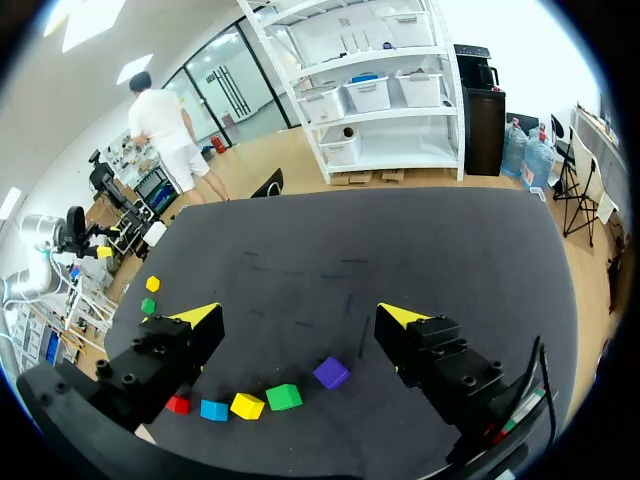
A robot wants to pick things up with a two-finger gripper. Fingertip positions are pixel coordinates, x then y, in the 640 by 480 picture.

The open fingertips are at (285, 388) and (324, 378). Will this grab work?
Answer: No

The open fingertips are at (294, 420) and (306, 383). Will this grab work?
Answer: No

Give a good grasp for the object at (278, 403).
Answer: [[283, 415], [296, 380]]

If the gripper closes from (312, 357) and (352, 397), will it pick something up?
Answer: Yes

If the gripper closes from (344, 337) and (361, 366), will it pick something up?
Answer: No

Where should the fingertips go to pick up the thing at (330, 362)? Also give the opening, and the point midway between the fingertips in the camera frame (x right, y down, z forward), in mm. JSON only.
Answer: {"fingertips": [[319, 388], [350, 359]], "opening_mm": 54, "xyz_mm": [35, 172, 215]}

